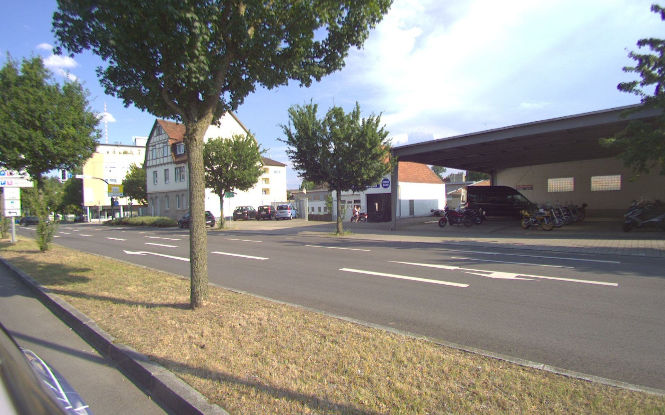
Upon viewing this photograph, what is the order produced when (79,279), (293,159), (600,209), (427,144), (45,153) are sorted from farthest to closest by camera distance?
(600,209) → (293,159) → (427,144) → (45,153) → (79,279)

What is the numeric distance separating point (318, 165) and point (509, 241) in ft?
33.5

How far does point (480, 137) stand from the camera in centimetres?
1748

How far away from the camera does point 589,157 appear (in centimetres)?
2727

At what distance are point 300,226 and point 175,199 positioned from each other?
17.7 meters

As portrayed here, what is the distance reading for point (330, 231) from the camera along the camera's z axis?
2227 cm

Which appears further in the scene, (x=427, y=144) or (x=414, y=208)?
(x=414, y=208)

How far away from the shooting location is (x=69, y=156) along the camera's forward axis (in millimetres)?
11082

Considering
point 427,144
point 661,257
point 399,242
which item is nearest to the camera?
point 661,257

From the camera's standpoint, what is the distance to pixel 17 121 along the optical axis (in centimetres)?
1061

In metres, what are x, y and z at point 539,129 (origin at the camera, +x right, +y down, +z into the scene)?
(9.68, -3.43, 15.76)

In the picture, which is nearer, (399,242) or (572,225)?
(399,242)

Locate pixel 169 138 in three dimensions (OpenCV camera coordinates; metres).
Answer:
(-17.49, -7.38, 38.39)

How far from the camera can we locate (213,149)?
87.0 feet

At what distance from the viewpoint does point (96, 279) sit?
6950 mm

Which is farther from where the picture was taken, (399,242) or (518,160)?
(518,160)

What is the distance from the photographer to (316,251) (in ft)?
41.7

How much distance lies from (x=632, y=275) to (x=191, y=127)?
890cm

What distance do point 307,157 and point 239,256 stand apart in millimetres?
9536

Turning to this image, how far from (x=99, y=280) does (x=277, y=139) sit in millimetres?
13717

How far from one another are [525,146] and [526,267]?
45.5ft

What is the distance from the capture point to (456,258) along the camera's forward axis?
1004 cm

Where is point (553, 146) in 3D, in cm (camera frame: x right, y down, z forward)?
(1451, -376, 2214)
